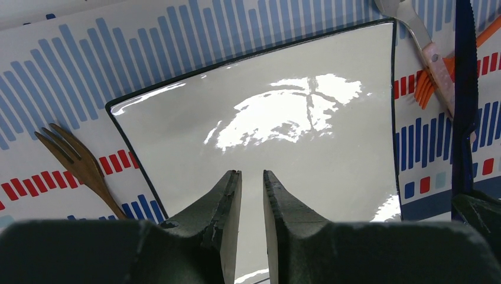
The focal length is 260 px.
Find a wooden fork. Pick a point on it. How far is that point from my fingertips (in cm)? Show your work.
Where the fingertips would meet: pixel (251, 176), depth ≈ 14.9 cm
Wooden fork: pixel (70, 151), depth ≈ 20.4 cm
Ahead = object depth - fingertip depth = 20.4 - 14.9 = 5.5 cm
Right of the fingertips ≈ -14.6 cm
Down from the fingertips ≈ -1.3 cm
Straight-line distance = √(ahead² + right² + down²) = √(5.5² + (-14.6)² + (-1.3)²) = 15.7 cm
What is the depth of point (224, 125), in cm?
20.9
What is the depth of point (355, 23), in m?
0.20
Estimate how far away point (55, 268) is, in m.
0.03
